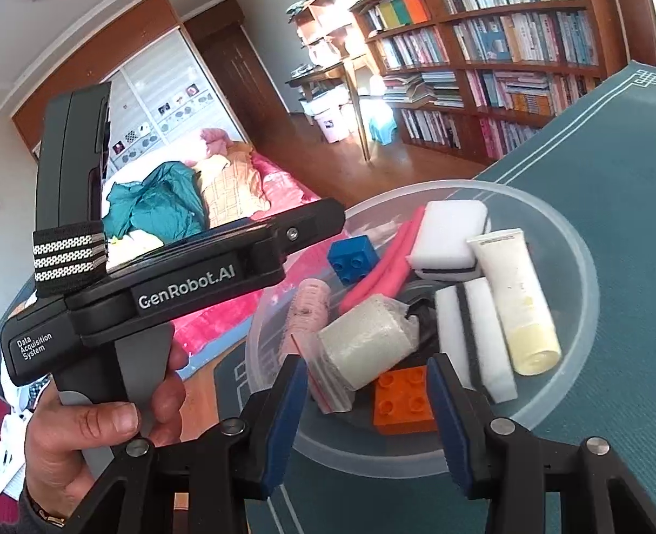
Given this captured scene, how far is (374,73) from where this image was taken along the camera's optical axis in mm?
1974

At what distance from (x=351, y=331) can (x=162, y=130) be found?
12.982ft

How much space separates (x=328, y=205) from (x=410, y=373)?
9.3cm

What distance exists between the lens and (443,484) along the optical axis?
0.429ft

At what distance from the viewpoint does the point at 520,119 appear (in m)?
1.169

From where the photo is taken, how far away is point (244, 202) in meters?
1.282

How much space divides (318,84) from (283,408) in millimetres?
3184

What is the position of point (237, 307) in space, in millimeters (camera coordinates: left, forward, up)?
(378, 1339, -163)

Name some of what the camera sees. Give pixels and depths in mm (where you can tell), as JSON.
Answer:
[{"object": "bagged gauze roll", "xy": [366, 342], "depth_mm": 157}, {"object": "orange brick", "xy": [403, 397], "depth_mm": 153}, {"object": "clear bowl", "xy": [582, 317]}]

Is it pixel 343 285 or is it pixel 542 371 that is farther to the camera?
pixel 343 285

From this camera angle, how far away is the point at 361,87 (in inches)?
84.87

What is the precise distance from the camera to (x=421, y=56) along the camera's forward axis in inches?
59.93

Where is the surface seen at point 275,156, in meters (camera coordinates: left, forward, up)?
(0.616, 3.608, 1.255)

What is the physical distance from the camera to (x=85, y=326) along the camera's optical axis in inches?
3.45

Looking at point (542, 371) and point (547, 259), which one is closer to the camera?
point (542, 371)

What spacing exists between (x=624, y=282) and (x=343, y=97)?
2.961m

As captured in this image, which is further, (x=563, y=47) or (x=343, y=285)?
(x=563, y=47)

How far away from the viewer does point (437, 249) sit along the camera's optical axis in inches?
8.17
